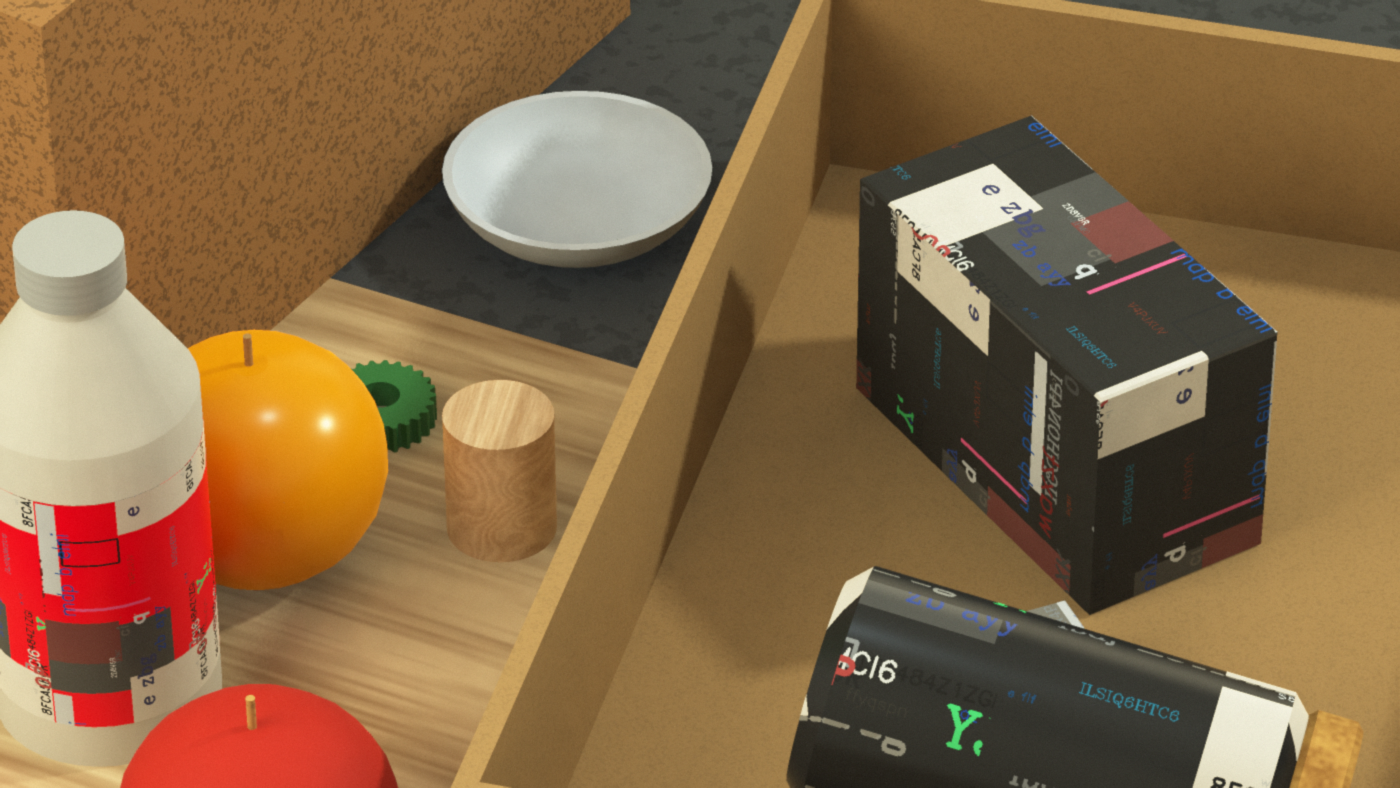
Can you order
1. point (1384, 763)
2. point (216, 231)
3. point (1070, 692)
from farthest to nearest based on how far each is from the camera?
point (216, 231), point (1384, 763), point (1070, 692)

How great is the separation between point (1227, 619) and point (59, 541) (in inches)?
13.52

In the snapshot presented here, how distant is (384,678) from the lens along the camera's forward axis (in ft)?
5.29

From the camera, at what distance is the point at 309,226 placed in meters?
1.74

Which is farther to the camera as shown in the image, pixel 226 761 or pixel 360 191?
pixel 360 191

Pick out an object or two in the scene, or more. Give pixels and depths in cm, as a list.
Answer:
- bottle (98, 505): 152.4 cm
- cylinder (500, 470): 163.1 cm

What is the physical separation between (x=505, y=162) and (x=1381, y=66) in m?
0.28

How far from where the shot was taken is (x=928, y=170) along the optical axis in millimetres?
1664

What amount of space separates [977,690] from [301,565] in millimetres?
243

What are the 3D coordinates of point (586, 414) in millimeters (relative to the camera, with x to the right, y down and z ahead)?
(-35, 6, 1708)

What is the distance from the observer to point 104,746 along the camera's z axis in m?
1.58

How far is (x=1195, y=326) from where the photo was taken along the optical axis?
160.4cm

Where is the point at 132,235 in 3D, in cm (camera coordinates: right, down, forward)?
(-16.8, -4.7, 165.2)

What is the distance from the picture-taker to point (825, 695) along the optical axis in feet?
4.81

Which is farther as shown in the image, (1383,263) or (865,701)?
(1383,263)

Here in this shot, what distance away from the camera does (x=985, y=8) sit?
5.744ft

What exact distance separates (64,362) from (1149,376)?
0.31 meters

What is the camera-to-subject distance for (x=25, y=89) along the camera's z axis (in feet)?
5.22
